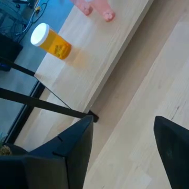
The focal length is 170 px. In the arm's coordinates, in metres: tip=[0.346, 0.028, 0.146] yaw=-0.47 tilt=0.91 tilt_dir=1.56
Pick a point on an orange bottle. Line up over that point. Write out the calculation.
Orange bottle: at (52, 42)
Where the gripper would land: (173, 151)
Gap right in the image ≈ -0.173 m
Gap up in the image ≈ 0.201 m
Image right, in the arm's axes = (cos(yaw), sin(yaw)) = (cos(-0.47), sin(-0.47)) = (0.892, -0.453)
Image up, in the arm's axes = (-sin(yaw), cos(yaw)) = (0.453, 0.892)
Move = gap right × image right + gap up × image up = -0.173 × (0.892, -0.453) + 0.201 × (0.453, 0.892) = (-0.063, 0.258) m
Target = tip + move = (0.346, 0.028) + (-0.063, 0.258) = (0.283, 0.286) m
Distance to move = √((-0.063)² + 0.258²) = 0.266 m
Lined up already (within 0.02 m)? 0.266 ≥ 0.02, so no
